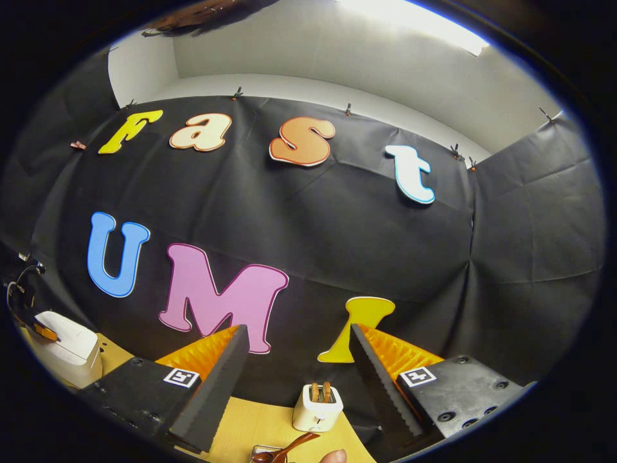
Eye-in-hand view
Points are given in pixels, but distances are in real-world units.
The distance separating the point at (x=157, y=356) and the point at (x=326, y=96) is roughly 101.7 in.
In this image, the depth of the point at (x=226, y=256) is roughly 19.8 in.
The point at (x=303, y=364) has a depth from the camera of 20.2 in.
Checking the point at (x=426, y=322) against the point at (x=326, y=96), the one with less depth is the point at (x=426, y=322).
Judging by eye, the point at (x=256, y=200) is 22.1 in from the camera.
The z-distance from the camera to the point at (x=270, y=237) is 21.2 in.
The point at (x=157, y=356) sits 17.8 in from the camera.
